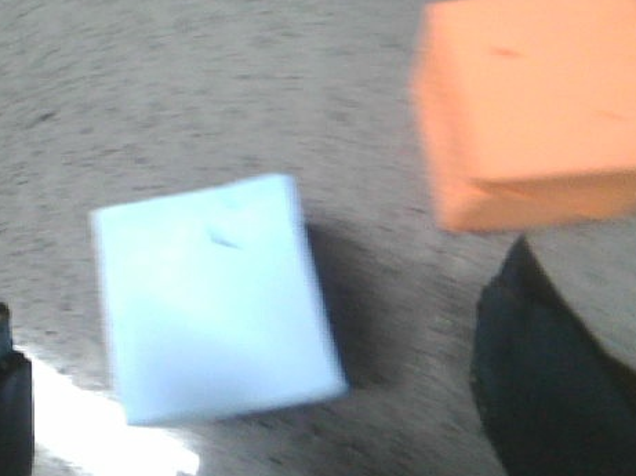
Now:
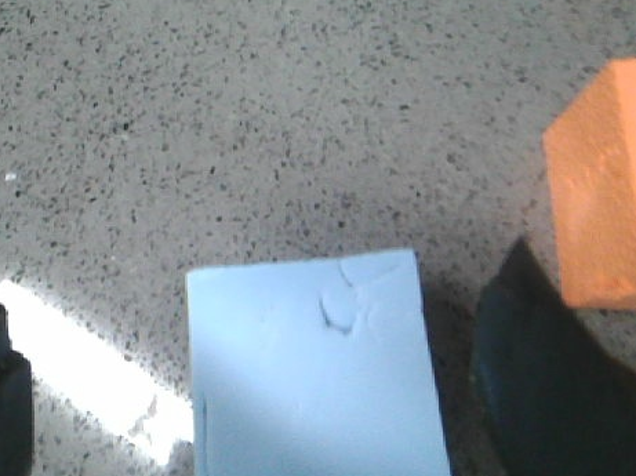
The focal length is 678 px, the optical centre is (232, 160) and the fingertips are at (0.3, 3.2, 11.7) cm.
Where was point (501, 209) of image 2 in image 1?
[382, 155]
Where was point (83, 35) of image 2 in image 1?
[4, 41]
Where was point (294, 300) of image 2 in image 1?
[187, 224]
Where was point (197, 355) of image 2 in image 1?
[109, 281]
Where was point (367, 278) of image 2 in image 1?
[247, 199]
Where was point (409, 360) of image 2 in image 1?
[288, 265]
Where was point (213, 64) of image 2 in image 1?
[122, 56]
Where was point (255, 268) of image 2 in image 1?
[152, 202]
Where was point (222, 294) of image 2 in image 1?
[127, 227]
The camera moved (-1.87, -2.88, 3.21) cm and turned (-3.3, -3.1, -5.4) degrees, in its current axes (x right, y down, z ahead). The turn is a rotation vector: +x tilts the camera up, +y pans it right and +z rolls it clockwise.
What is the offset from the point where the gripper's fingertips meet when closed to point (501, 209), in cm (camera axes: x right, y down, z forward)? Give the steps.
Same point in image 1: (382, 155)
Lens distortion: small
With the camera's turn undone = (382, 155) rotated by (3.3, 3.1, 5.4) degrees = (423, 132)
Shift in x = 423 − 501 = -78 px
Pixels from centre = 423 − 232 = 191 px
Depth = (focal length × move right − pixels from centre × move ahead) ÷ shift = (678 × (-1.87) − 191 × 3.21) ÷ (-78) = (-1267.86 − 613.11) ÷ (-78) = -1880.97 ÷ (-78) = 24.1 cm
Right of the camera = (x − centre x) × depth ÷ focal length = (501 − 232) × 24.1 ÷ 678 = 9.6 cm
Down from the camera = (y − centre y) × depth ÷ focal length = (209 − 160) × 24.1 ÷ 678 = 1.7 cm
From the fingertips = (right, down, depth) − fingertips = (9.6, 1.7, 24.1) − (0.3, 3.2, 11.7) = (9.3, -1.5, 12.4) cm
Would closing now pinch that exact spot? no
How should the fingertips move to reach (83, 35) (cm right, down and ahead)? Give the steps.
Same point in image 1: (4, 41)
Lens distortion: small
With the camera's turn undone = (4, 41) rotated by (3.3, 3.1, 5.4) degrees = (55, -17)
Shift in y = -17 − 35 = -52 px
Pixels from centre = -17 − 160 = -177 px
Depth = (focal length × move down − pixels from centre × move ahead) ÷ shift = (678 × (-2.88) − (-177) × 3.21) ÷ (-52) = (-1952.64 − (-568.17)) ÷ (-52) = -1384.47 ÷ (-52) = 26.6 cm
Right of the camera = (x − centre x) × depth ÷ focal length = (83 − 232) × 26.6 ÷ 678 = -5.8 cm
Down from the camera = (y − centre y) × depth ÷ focal length = (35 − 160) × 26.6 ÷ 678 = -4.9 cm
From the fingertips = (right, down, depth) − fingertips = (-5.8, -4.9, 26.6) − (0.3, 3.2, 11.7) = (-6.1, -8.1, 14.9) cm
Would closing now pinch that exact spot? no
